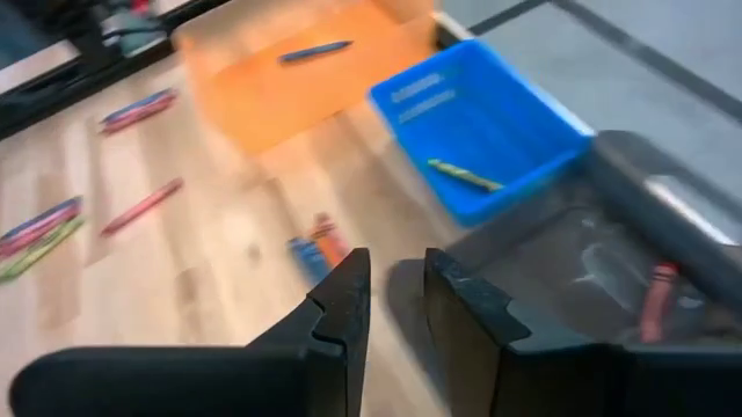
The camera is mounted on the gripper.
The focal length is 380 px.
### Which direction, right or left as seen in the image, should the blue crayon at (305, 250) be nudged to get it closer to the red crayon at (164, 192)?
left

### If someone looks at a mirrored copy of this photo, which side, left or right, should they search for the red crayon at (164, 192)?
right

